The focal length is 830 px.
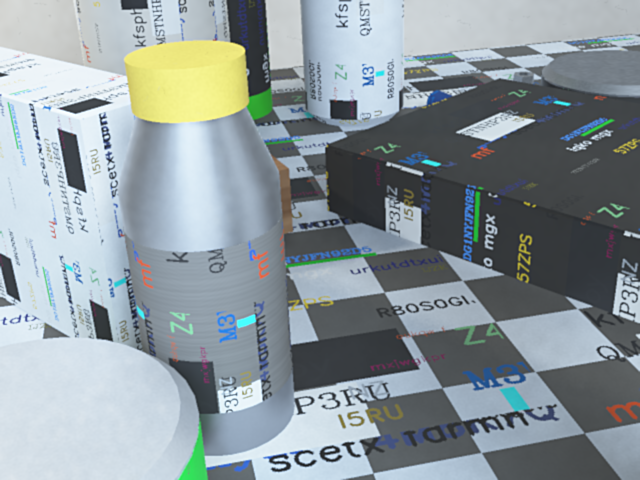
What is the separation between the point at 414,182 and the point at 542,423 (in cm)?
12.8

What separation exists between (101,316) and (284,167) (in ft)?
0.38

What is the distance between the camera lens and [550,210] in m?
0.30

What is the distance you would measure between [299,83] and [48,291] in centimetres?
33.1

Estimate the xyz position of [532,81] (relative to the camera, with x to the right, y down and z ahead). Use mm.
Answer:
(142, -106, 557)

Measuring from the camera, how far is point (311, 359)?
27.9cm

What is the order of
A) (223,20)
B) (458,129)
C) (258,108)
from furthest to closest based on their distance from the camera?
(258,108) → (223,20) → (458,129)

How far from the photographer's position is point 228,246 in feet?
0.69

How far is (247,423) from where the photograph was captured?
235 mm

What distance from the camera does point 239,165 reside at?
207mm

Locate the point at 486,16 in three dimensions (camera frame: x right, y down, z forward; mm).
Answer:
(181, -243, 904)

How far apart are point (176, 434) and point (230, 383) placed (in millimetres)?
36

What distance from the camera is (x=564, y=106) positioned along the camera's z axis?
0.41 m

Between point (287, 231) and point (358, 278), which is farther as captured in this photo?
point (287, 231)

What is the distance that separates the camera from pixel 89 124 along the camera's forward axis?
0.796ft

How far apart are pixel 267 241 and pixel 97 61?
9.04 inches

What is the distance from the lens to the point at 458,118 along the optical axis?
400 mm

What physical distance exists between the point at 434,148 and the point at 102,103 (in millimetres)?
162

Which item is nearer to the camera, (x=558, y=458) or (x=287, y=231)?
(x=558, y=458)

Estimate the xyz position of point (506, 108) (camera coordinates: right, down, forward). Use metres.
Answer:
(0.092, -0.065, 0.411)

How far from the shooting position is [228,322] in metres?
0.22

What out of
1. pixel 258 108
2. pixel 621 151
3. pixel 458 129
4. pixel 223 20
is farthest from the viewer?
pixel 258 108
